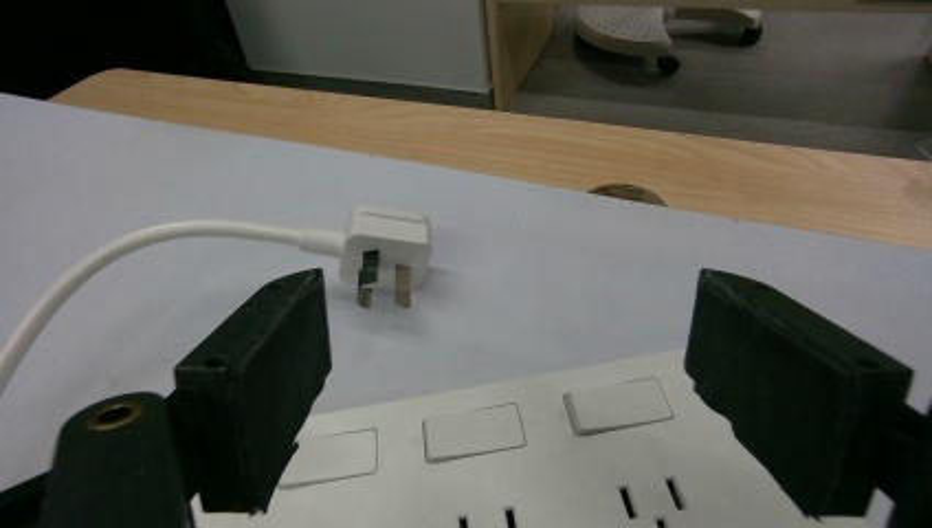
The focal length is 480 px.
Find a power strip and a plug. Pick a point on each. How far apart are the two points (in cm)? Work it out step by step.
Power strip: pixel (594, 445), depth ≈ 13.6 cm
Plug: pixel (385, 243), depth ≈ 19.1 cm
Gap across the image ≈ 9.1 cm
Depth gap = 19.1 - 13.6 = 5.5 cm
Straight-line distance = √(gap across the image² + depth gap²) = √(9.1² + 5.5²) = 10.6 cm
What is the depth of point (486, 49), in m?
1.36
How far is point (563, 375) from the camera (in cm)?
15.2
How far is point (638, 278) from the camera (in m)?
0.21
